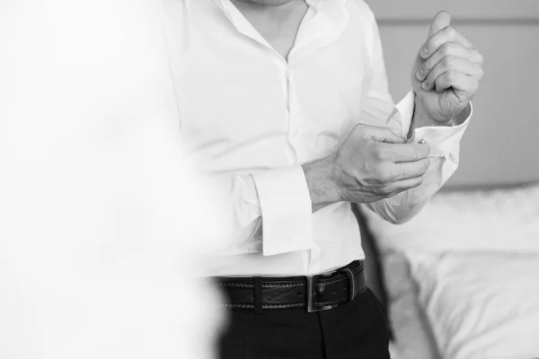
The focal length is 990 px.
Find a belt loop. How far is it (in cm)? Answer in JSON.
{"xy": [258, 294], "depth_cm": 135.5}
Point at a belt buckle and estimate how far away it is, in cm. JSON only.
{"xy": [312, 293], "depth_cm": 137.2}
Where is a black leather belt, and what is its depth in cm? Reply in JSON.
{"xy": [295, 291], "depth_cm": 136.5}
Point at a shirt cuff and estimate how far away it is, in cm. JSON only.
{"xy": [285, 210], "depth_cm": 128.7}
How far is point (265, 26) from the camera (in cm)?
141.4
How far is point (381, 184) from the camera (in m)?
1.272
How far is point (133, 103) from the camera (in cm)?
75.6
